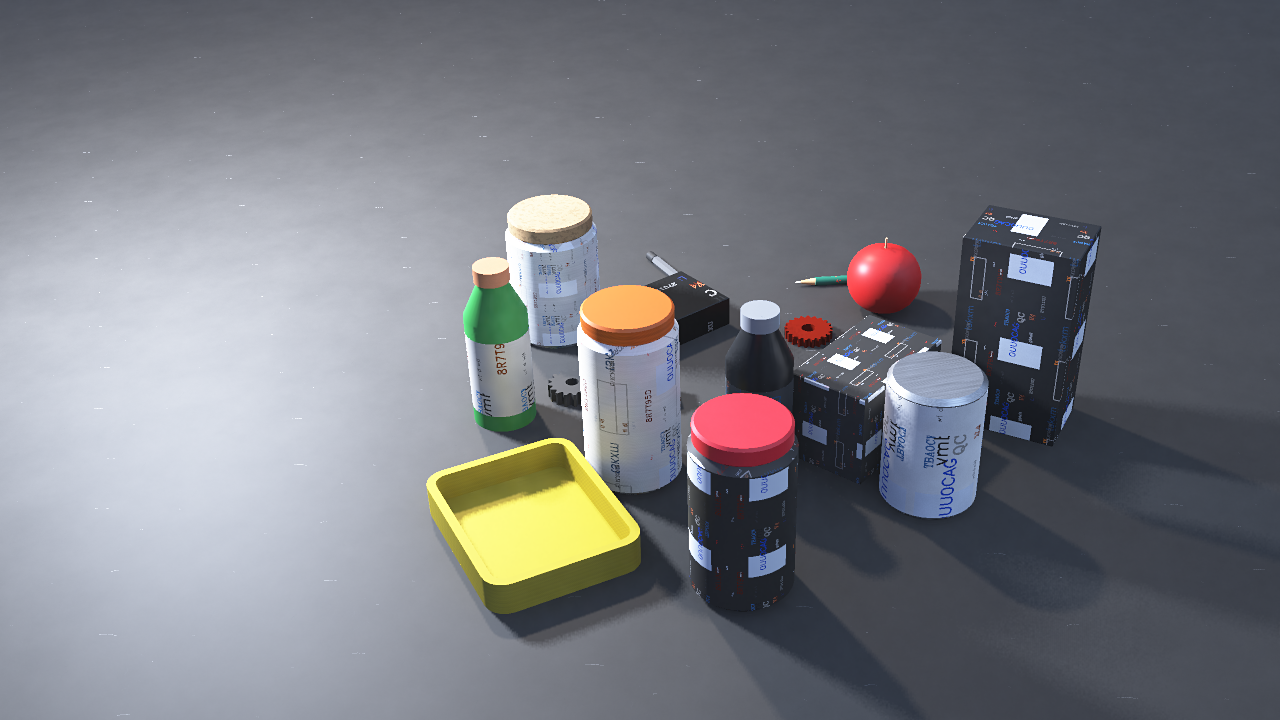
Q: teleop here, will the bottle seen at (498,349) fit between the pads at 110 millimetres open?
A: yes
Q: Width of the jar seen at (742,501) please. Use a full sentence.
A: The jar seen at (742,501) is roughly 73 millimetres across.
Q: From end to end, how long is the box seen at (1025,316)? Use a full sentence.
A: The length of the box seen at (1025,316) is about 182 millimetres.
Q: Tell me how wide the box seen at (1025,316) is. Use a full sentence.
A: Side to side, the width of the box seen at (1025,316) is about 102 millimetres.
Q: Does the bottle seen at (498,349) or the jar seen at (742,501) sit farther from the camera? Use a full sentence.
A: Comparing how far the bottle seen at (498,349) and the jar seen at (742,501) are from the camera, the farther is the bottle.
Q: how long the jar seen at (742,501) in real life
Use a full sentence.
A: The length of the jar seen at (742,501) is about 152 millimetres.
